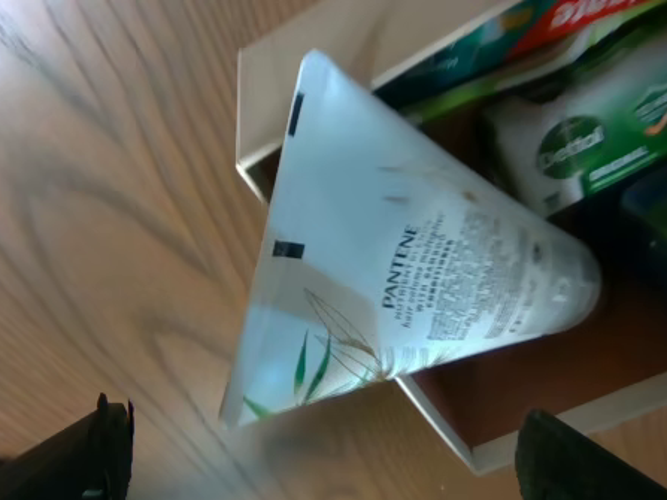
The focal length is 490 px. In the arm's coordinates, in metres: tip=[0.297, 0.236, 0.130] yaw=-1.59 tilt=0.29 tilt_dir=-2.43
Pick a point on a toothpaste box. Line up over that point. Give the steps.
Toothpaste box: pixel (505, 36)
Going straight down, the gripper lands at: (307, 378)
Error right in the picture ≈ 0.091 m
Error up in the picture ≈ 0.047 m
Picture right, in the arm's axes = (cos(yaw), sin(yaw)) = (cos(-1.59), sin(-1.59)) = (-0.019, -1.000)
Picture up, in the arm's axes = (-sin(yaw), cos(yaw)) = (1.000, -0.019)
Move = error right · picture right + error up · picture up = 0.091 · (-0.019, -1.000) + 0.047 · (1.000, -0.019) = (0.045, -0.092) m
Target = tip + move = (0.297, 0.236) + (0.045, -0.092) = (0.342, 0.144) m
Distance to move = √(0.045² + (-0.092)²) = 0.102 m
Lined up before moving (within 0.02 m)? 0.102 ≥ 0.02, so no
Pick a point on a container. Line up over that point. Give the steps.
Container: pixel (597, 418)
Going straight down, the gripper lands at: (307, 378)
Error right in the picture ≈ 0.134 m
Error up in the picture ≈ -0.095 m
Picture right, in the arm's axes = (cos(yaw), sin(yaw)) = (cos(-1.59), sin(-1.59)) = (-0.019, -1.000)
Picture up, in the arm's axes = (-sin(yaw), cos(yaw)) = (1.000, -0.019)
Move = error right · picture right + error up · picture up = 0.134 · (-0.019, -1.000) + (-0.095) · (1.000, -0.019) = (-0.098, -0.132) m
Target = tip + move = (0.297, 0.236) + (-0.098, -0.132) = (0.199, 0.104) m
Distance to move = √((-0.098)² + (-0.132)²) = 0.164 m
Lined up before moving (within 0.02 m)? 0.164 ≥ 0.02, so no
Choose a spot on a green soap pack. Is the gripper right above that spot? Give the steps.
Green soap pack: pixel (597, 127)
Going straight down, the gripper lands at: (307, 378)
Error right in the picture ≈ 0.128 m
Error up in the picture ≈ 0.017 m
Picture right, in the arm's axes = (cos(yaw), sin(yaw)) = (cos(-1.59), sin(-1.59)) = (-0.019, -1.000)
Picture up, in the arm's axes = (-sin(yaw), cos(yaw)) = (1.000, -0.019)
Move = error right · picture right + error up · picture up = 0.128 · (-0.019, -1.000) + 0.017 · (1.000, -0.019) = (0.015, -0.128) m
Target = tip + move = (0.297, 0.236) + (0.015, -0.128) = (0.312, 0.108) m
Distance to move = √(0.015² + (-0.128)²) = 0.129 m
Lined up (within 0.02 m)? 0.129 ≥ 0.02, so no
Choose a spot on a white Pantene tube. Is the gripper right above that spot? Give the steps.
White Pantene tube: pixel (402, 284)
Going straight down, the gripper lands at: (307, 378)
Error right in the picture ≈ 0.026 m
Error up in the picture ≈ 0.010 m
Picture right, in the arm's axes = (cos(yaw), sin(yaw)) = (cos(-1.59), sin(-1.59)) = (-0.019, -1.000)
Picture up, in the arm's axes = (-sin(yaw), cos(yaw)) = (1.000, -0.019)
Move = error right · picture right + error up · picture up = 0.026 · (-0.019, -1.000) + 0.010 · (1.000, -0.019) = (0.010, -0.026) m
Target = tip + move = (0.297, 0.236) + (0.010, -0.026) = (0.307, 0.210) m
Distance to move = √(0.010² + (-0.026)²) = 0.028 m
Lined up (within 0.02 m)? 0.028 ≥ 0.02, so no
